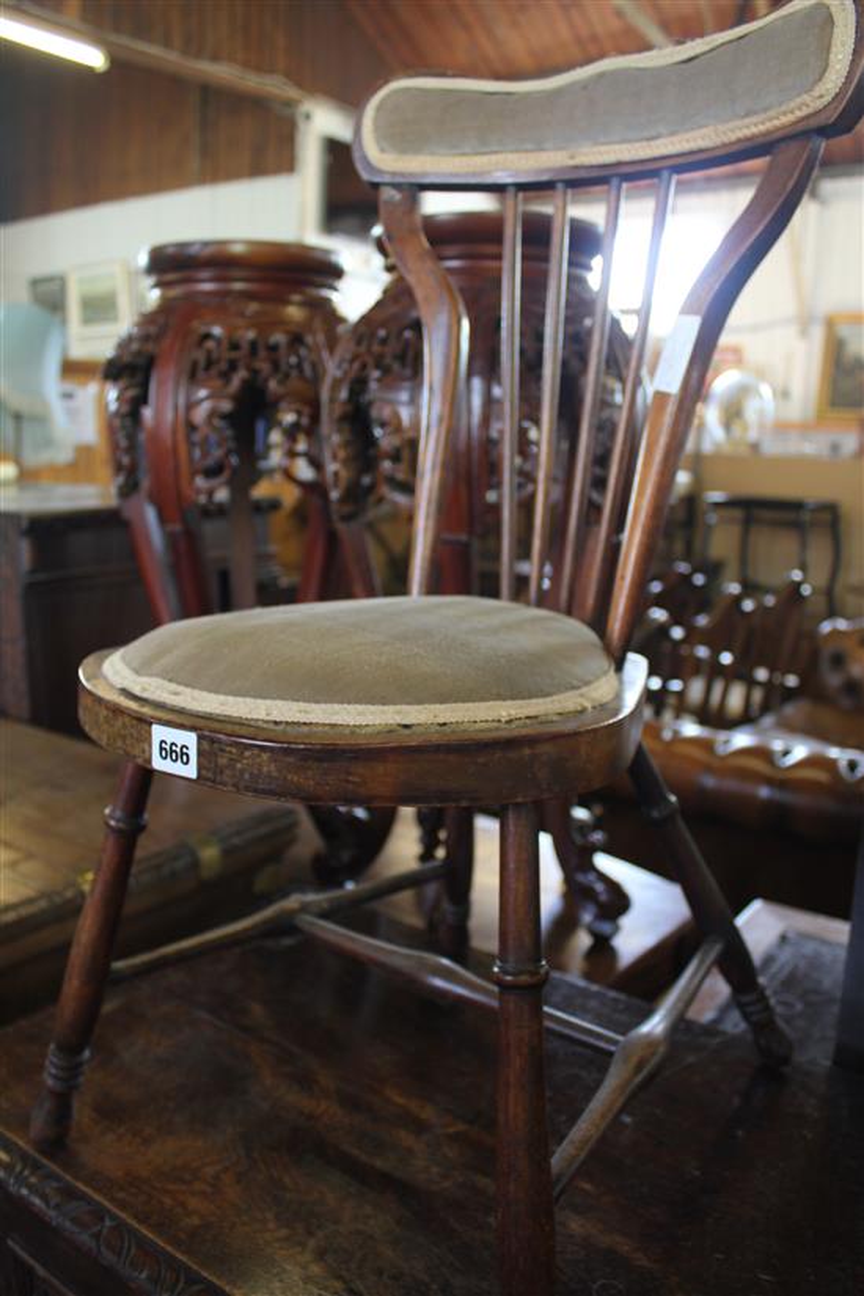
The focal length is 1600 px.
Compare the chair back spindle at (550, 391) with the circular chair seat frame: which one is closer to the camera? Tell me briefly. Going with the circular chair seat frame.
Work out how far the chair seat cushion at (373, 662) is from the camera's viewpoint. Answer in a sentence. It's 1.053 m away.
I want to know how far the spot at (219, 753) is from the turned chair leg at (90, 960). Tell me briefly. About 0.284 m.
Let me know the depth of the turned chair leg at (90, 960). Answer in a sentence. It's roughly 1.226 m from the lens.
Figure out whether the spot at (219, 753) or the spot at (183, 382) is nearer the camera. Tell me briefly. The spot at (219, 753), it seems.
